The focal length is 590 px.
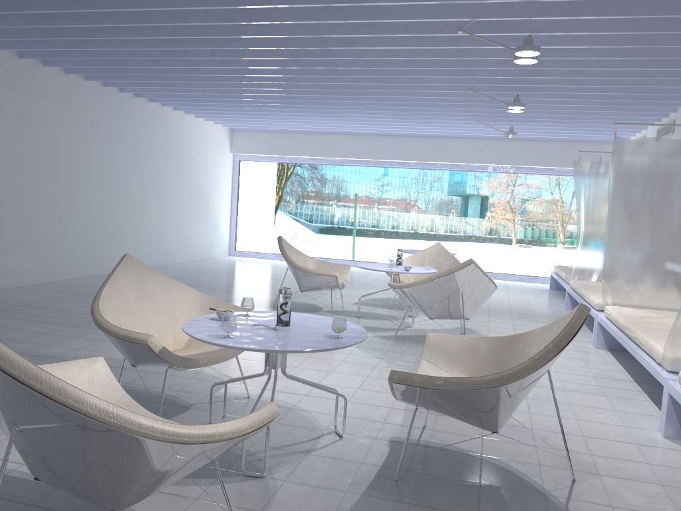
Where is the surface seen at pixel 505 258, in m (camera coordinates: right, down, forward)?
(3.35, 0.06, 11.97)

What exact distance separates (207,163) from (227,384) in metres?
8.16

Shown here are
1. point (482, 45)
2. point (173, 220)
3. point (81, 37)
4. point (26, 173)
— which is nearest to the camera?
point (482, 45)

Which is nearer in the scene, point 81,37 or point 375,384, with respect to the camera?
point 375,384

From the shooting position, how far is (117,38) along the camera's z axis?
18.3 feet

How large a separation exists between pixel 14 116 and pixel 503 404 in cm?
610

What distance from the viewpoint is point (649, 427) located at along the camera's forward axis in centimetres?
323

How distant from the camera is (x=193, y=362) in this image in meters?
2.85

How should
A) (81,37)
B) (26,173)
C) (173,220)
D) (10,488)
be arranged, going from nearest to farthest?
1. (10,488)
2. (81,37)
3. (26,173)
4. (173,220)

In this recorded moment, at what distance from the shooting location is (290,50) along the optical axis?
5.53 meters

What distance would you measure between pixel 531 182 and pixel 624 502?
10.1 m

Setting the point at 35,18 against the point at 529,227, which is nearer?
the point at 35,18

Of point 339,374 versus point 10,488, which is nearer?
point 10,488

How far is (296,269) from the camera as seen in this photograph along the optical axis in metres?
5.79

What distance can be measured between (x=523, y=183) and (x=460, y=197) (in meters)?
1.27

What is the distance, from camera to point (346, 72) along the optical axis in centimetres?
612

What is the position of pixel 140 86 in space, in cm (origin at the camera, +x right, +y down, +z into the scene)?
(-254, -215, 750)

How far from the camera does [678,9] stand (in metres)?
3.78

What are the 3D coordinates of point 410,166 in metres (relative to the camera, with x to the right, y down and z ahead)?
(1.27, -1.61, 10.70)

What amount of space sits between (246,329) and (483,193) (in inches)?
398

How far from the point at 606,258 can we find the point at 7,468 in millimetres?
4734

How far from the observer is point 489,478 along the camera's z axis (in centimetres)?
247

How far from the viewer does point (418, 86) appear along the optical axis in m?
6.63
